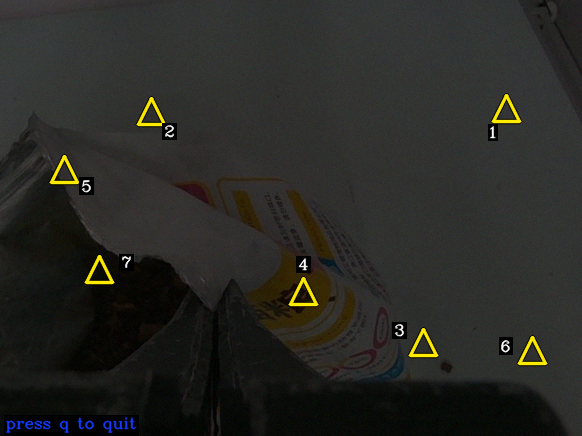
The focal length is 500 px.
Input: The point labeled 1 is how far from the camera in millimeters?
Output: 571
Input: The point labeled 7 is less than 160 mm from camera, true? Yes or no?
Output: no
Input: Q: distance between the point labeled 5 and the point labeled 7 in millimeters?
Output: 138
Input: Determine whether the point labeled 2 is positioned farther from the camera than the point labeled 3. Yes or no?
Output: yes
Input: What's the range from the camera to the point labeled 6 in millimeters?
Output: 437
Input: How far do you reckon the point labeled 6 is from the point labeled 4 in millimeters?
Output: 339
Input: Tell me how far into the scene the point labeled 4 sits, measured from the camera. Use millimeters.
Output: 171
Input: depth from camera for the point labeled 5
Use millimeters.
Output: 168
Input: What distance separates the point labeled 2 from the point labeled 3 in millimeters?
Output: 369
